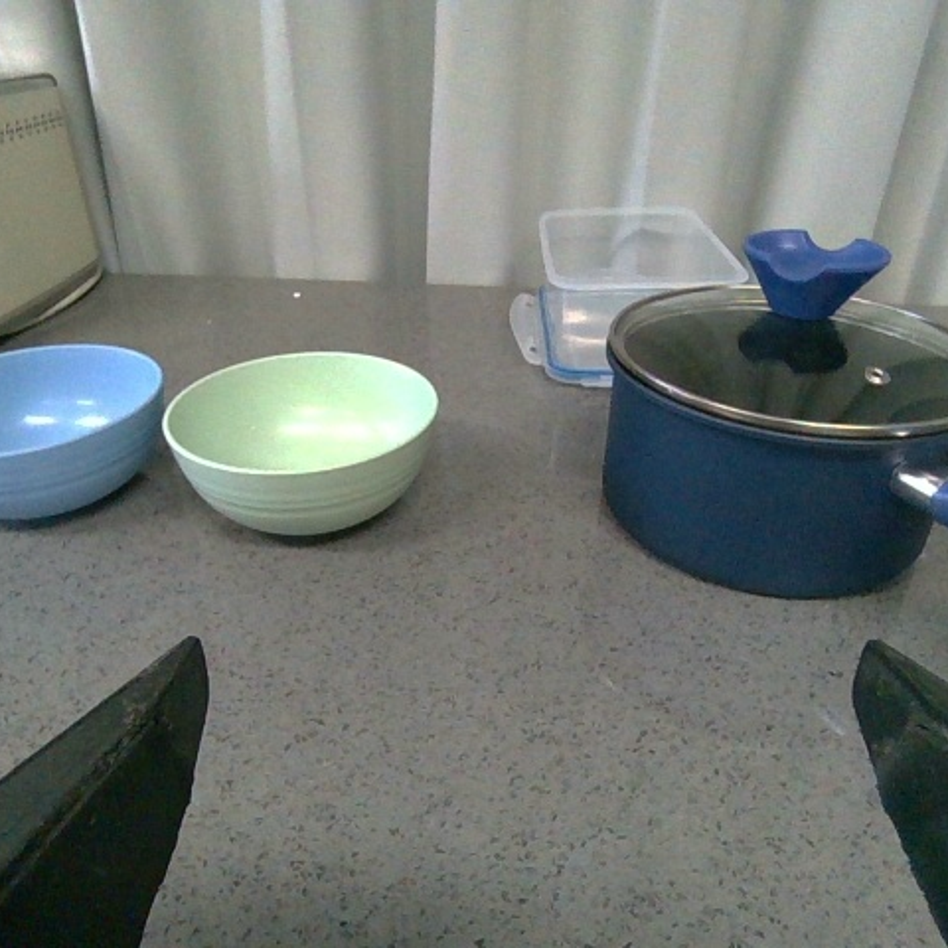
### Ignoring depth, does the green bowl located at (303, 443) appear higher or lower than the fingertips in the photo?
higher

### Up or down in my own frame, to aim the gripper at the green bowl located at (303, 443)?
down

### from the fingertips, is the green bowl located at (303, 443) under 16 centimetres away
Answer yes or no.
no

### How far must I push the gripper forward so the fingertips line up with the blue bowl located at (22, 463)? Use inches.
9.1

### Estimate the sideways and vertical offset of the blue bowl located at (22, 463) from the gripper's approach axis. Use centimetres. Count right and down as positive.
(-20.1, 9.8)

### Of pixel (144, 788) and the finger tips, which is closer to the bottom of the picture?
pixel (144, 788)

